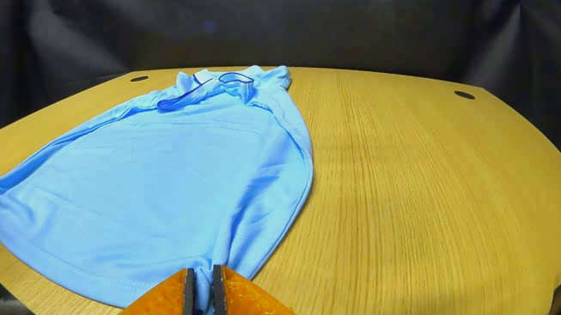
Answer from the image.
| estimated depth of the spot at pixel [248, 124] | 36.7 cm |
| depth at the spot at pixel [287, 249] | 18.0 cm |
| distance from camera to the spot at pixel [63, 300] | 11.4 cm |
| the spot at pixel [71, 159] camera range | 27.4 cm |
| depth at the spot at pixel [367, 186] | 24.5 cm |
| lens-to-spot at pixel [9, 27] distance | 49.4 cm |
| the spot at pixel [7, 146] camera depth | 30.7 cm |
